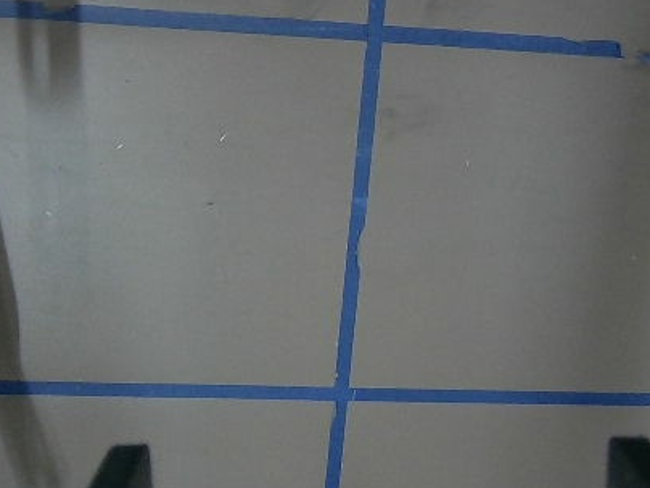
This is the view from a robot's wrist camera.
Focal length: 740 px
Give the depth of the spot at 89,287 relative to the camera. [m]
Estimated at 0.470 m.
I want to know how far the spot at 160,221 is from the camera. [m]
It's 0.459 m away.
If I'm looking through this camera, how far away is the spot at 4,308 (m)?
Depth: 0.470 m.
Please report the distance between the lens and the spot at 628,434. [m]
Approximately 0.540 m.
